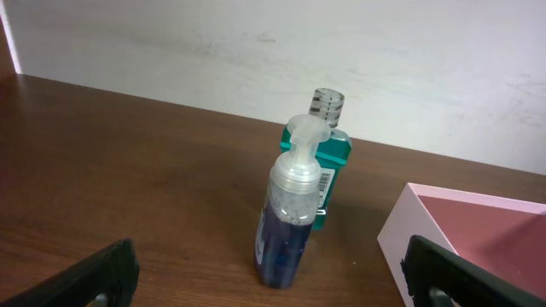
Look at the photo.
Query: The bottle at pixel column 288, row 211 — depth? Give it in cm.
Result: 23.0 cm
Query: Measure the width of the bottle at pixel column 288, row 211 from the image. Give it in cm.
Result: 4.5 cm
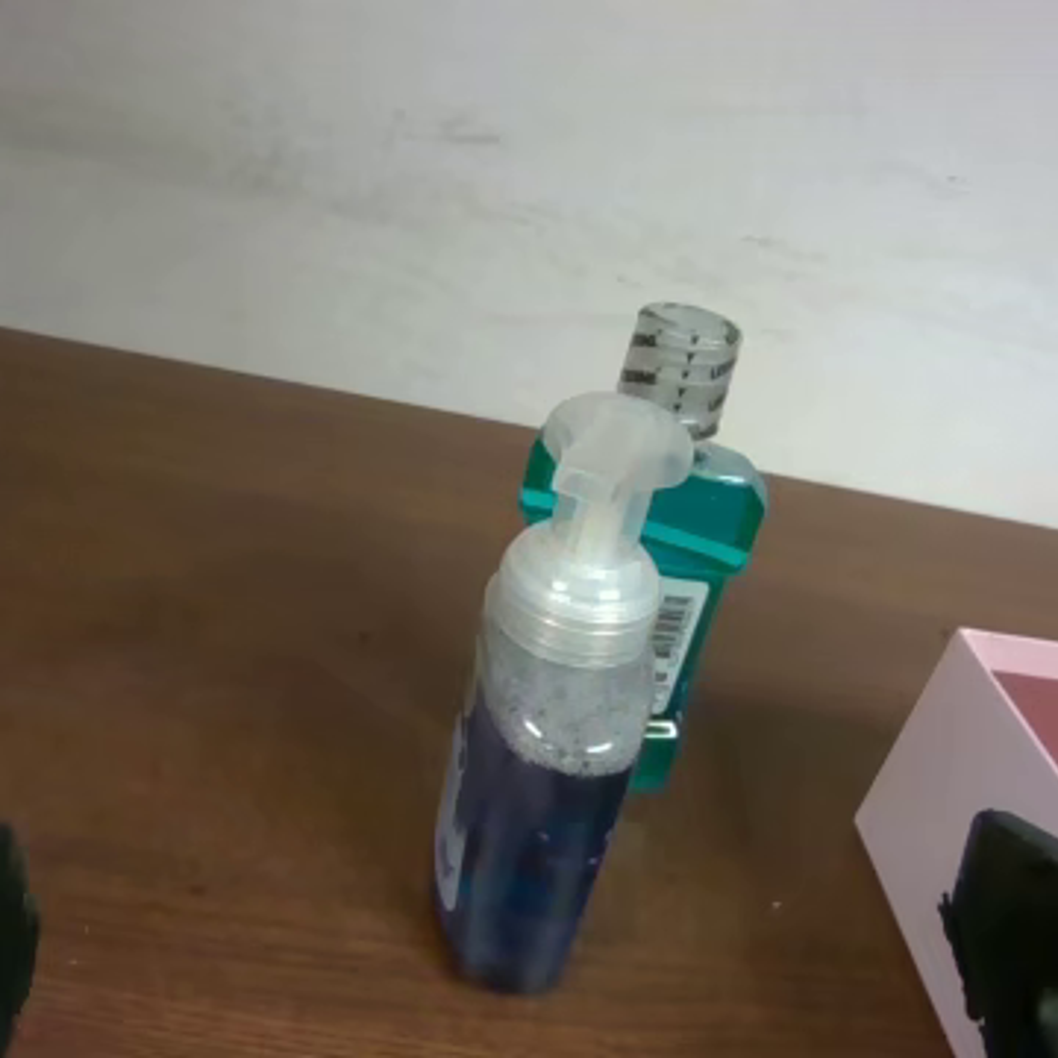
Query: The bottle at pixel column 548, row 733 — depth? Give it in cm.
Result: 23.0 cm
